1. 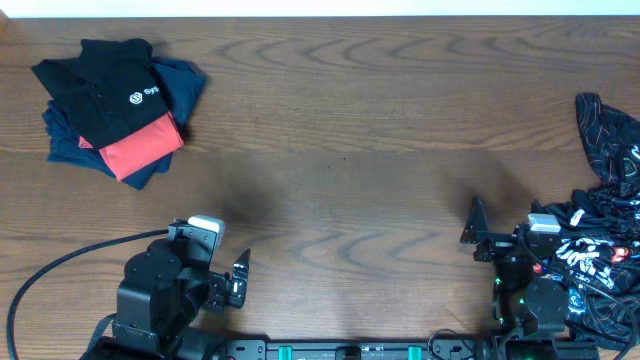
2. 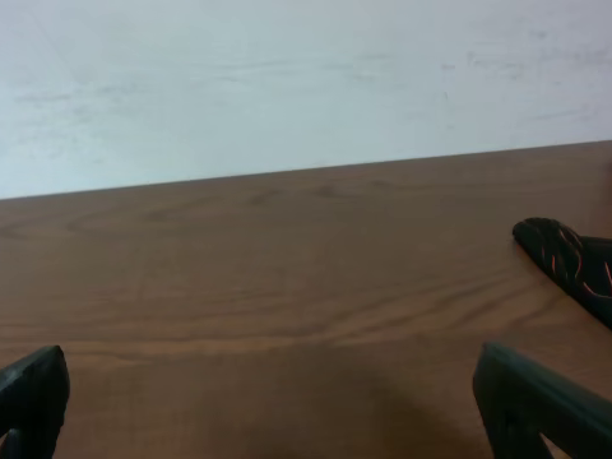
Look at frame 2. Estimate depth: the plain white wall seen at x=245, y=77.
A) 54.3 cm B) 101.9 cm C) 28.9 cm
A) 54.3 cm
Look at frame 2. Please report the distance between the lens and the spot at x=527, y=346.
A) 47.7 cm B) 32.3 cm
B) 32.3 cm
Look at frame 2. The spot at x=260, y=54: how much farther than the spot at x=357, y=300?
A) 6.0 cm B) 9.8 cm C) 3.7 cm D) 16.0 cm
D) 16.0 cm
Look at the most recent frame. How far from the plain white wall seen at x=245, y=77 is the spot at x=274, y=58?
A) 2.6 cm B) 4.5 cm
B) 4.5 cm
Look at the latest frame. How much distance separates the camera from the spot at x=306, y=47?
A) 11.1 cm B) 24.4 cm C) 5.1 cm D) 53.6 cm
D) 53.6 cm
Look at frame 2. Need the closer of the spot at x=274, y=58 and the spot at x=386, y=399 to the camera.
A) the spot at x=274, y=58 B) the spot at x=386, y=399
B) the spot at x=386, y=399
